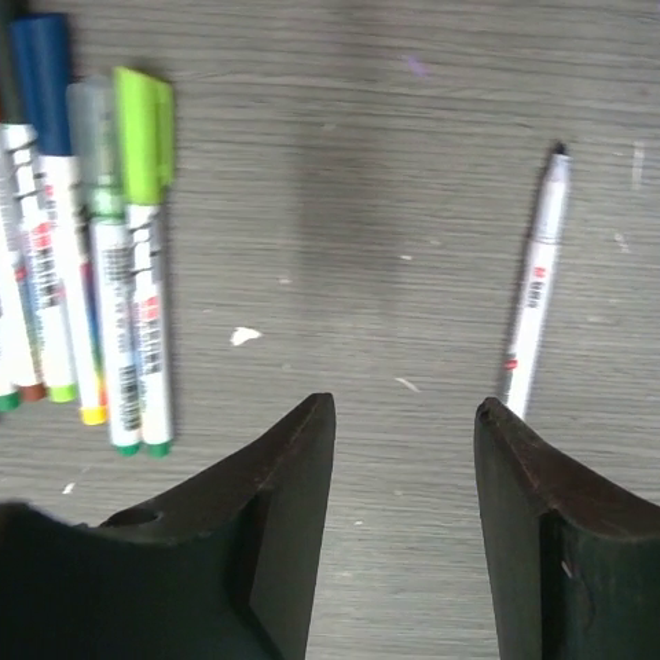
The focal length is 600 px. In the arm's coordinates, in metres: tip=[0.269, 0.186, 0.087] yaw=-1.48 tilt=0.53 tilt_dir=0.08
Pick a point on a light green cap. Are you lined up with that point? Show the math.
Light green cap: at (142, 92)
Where the gripper would land: (401, 316)
Gap right in the picture ≈ -0.079 m
Gap up in the picture ≈ 0.077 m
Picture right, in the arm's axes = (cos(yaw), sin(yaw)) = (cos(-1.48), sin(-1.48)) = (0.091, -0.996)
Picture up, in the arm's axes = (-sin(yaw), cos(yaw)) = (0.996, 0.091)
Move = gap right · picture right + gap up · picture up = -0.079 · (0.091, -0.996) + 0.077 · (0.996, 0.091) = (0.070, 0.086) m
Target = tip + move = (0.269, 0.186) + (0.070, 0.086) = (0.339, 0.272) m
Length of the move = √(0.070² + 0.086²) = 0.111 m
Lined up (within 0.02 m)? 0.111 ≥ 0.02, so no
